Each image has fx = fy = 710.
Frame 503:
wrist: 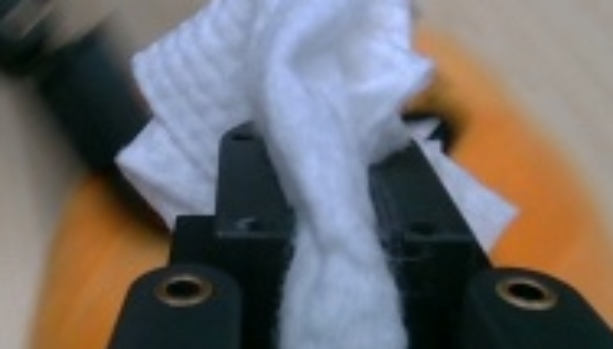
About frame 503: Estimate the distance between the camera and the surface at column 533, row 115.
~28.3 cm
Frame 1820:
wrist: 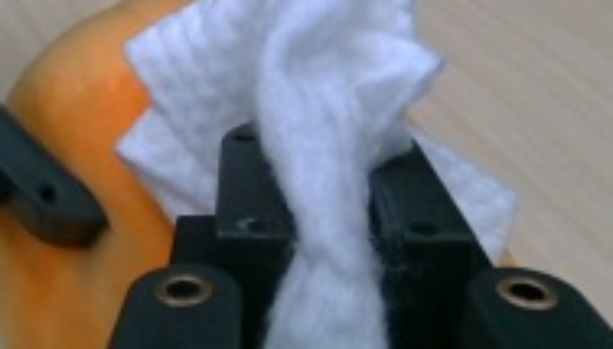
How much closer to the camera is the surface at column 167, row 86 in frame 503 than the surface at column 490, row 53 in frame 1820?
27.3 cm
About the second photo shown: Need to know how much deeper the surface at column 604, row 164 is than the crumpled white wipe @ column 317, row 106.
~23.8 cm
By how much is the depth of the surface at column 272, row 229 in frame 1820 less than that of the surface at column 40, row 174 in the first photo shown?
14.9 cm
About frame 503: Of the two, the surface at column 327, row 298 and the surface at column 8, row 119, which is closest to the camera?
the surface at column 327, row 298
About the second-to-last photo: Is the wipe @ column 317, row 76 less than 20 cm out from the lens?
yes
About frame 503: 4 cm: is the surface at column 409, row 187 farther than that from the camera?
yes
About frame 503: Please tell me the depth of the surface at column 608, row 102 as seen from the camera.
~29.5 cm
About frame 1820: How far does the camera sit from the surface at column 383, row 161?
~9.2 cm
